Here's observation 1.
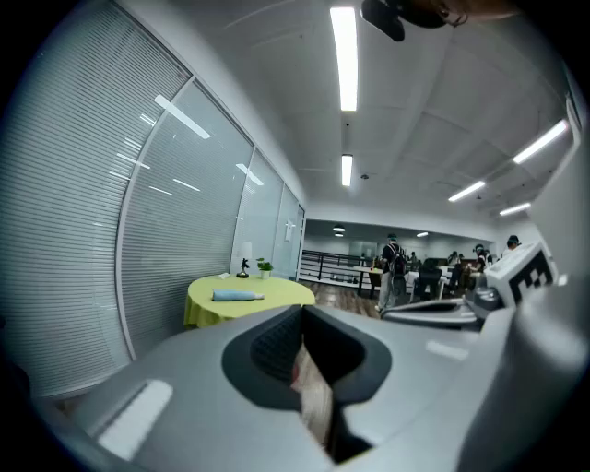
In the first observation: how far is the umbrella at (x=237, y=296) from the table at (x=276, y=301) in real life 0.26 m
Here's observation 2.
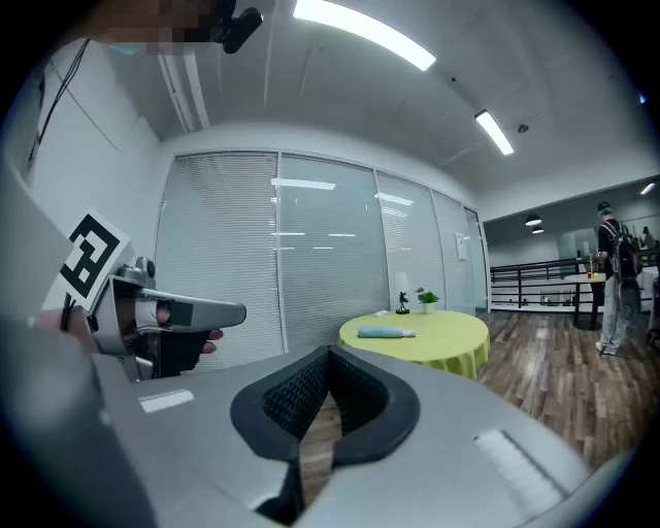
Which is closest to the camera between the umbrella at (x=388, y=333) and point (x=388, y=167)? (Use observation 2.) The umbrella at (x=388, y=333)
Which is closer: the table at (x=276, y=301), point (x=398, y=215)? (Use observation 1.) The table at (x=276, y=301)
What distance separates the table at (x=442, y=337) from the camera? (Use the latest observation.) 0.69 m
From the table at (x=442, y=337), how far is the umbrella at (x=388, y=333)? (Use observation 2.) 0.31 m
